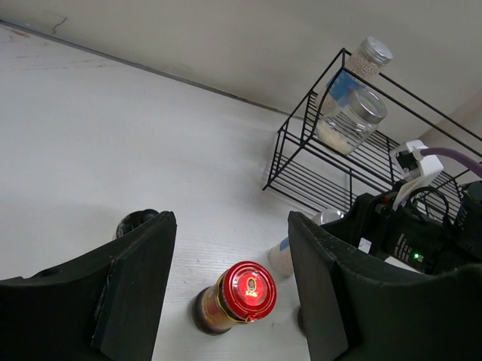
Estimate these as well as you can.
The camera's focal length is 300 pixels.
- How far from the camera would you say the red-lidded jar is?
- 31.8cm
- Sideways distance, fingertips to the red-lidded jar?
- 0.5cm to the right
